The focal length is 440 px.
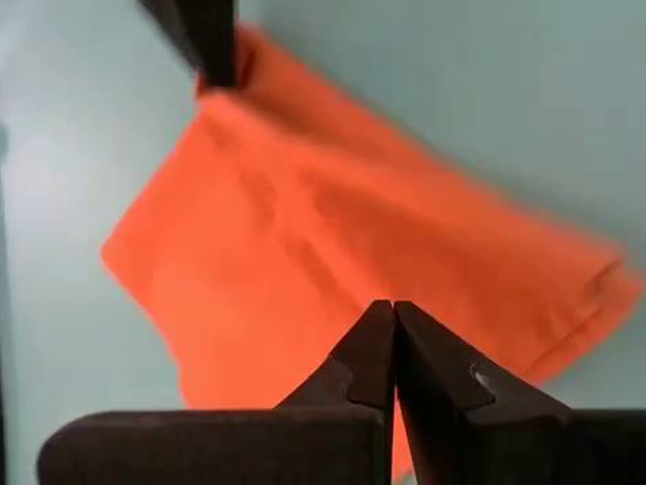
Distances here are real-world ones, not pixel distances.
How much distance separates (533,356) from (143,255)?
214 millimetres

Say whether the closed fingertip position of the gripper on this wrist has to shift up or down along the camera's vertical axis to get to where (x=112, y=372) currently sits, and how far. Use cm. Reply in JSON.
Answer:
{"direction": "down", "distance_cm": 7.0}

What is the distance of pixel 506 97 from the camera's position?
0.147 meters

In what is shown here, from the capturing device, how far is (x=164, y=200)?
0.816 ft

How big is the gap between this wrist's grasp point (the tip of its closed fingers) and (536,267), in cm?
5.4

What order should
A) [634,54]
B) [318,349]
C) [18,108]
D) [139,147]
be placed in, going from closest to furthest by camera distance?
[634,54] → [318,349] → [139,147] → [18,108]

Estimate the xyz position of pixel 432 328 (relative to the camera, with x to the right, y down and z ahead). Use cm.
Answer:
(2.2, 1.7, 8.7)

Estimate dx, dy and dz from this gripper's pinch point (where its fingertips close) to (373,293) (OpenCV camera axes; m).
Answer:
(0.001, -0.001, 0.050)

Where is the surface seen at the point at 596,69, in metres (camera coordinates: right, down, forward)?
(0.085, -0.054, 0.129)

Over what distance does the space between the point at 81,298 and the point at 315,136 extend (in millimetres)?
256

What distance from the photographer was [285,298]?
0.617 feet

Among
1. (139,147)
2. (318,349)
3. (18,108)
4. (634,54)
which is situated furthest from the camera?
(18,108)

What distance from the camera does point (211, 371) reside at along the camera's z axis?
0.684 ft

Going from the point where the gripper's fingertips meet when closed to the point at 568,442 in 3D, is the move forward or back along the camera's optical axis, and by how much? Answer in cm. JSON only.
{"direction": "back", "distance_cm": 7.4}

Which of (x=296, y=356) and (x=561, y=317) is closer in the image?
(x=561, y=317)

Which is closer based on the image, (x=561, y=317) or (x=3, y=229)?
(x=561, y=317)

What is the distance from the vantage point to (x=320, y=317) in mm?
176

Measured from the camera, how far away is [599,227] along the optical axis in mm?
127

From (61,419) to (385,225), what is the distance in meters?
0.337

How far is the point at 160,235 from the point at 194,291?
0.150 feet

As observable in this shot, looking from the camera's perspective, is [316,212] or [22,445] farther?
[22,445]

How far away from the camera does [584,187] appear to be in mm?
130

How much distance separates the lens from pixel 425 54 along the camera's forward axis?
0.168m

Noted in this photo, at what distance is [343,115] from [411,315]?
11.4cm

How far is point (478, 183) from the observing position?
0.151 metres

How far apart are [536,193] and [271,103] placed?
0.127m

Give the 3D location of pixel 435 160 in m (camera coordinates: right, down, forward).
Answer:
(0.042, -0.030, 0.161)
